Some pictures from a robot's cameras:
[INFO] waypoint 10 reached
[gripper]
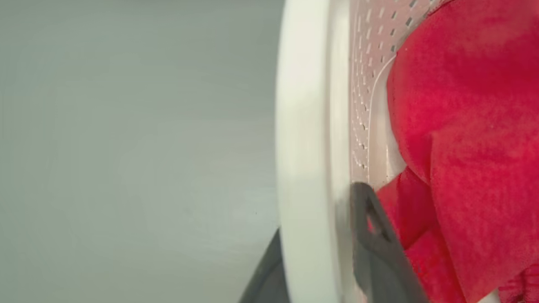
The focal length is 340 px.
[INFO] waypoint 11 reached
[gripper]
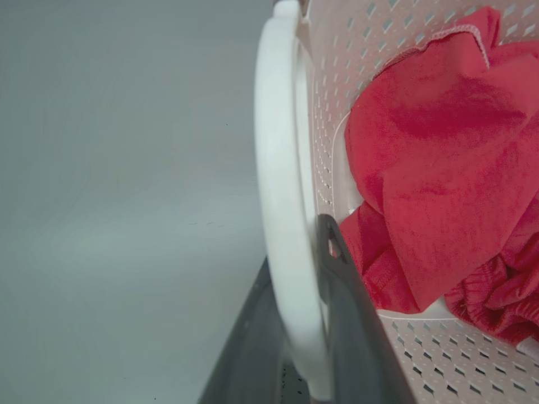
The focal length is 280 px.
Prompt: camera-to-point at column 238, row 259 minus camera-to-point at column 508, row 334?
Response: 21.5 cm

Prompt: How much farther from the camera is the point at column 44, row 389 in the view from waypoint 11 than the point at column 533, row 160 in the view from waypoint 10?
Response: 23.8 cm

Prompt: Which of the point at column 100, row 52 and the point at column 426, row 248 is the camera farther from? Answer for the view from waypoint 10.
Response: the point at column 100, row 52

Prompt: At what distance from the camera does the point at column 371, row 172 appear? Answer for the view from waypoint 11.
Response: 17.3 cm

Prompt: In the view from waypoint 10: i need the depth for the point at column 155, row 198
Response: 26.8 cm

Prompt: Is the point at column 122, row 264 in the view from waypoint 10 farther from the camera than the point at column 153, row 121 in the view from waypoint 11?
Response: no

